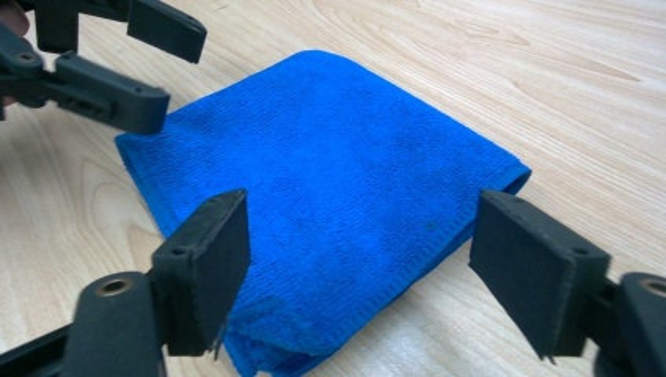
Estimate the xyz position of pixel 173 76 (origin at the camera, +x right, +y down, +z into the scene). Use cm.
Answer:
(-12.2, -8.6, 26.1)

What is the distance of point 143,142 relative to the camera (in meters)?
0.174

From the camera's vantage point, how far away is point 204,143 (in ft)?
0.588

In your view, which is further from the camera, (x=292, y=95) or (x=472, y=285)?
(x=292, y=95)

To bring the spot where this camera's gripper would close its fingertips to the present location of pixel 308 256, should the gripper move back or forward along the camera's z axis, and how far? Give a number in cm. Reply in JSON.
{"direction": "forward", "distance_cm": 2.6}

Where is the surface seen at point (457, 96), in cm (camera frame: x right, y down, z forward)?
(8.1, -5.9, 21.9)

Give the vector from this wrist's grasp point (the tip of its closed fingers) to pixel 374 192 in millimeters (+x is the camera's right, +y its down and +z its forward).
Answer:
(10, -5, 43)

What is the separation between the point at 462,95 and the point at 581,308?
0.589ft

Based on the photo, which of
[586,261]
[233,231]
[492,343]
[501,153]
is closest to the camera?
[586,261]

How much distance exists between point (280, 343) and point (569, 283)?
0.289 feet

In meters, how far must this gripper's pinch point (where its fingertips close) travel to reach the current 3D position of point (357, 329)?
0.044

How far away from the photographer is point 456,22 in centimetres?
27.8

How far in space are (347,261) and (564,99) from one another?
178 millimetres

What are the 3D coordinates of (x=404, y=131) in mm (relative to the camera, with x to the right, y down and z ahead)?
(36, -28, 171)

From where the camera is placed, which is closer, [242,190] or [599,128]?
[242,190]

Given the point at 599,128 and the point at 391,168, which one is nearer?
the point at 391,168

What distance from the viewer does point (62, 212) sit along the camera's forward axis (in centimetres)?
18.6

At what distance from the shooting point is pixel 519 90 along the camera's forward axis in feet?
0.718

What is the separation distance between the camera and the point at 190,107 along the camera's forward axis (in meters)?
0.188

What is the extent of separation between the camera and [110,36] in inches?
12.20

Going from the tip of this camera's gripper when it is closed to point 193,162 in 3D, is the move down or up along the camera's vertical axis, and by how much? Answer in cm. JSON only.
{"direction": "up", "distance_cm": 1.9}

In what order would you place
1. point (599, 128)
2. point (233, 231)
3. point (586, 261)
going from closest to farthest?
point (586, 261) → point (233, 231) → point (599, 128)

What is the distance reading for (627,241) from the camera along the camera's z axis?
0.491ft

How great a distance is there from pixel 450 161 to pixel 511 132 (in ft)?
0.227

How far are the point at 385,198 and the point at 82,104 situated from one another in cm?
13.3

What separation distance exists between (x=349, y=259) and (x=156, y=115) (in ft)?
0.343

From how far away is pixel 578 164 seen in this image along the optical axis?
0.178 m
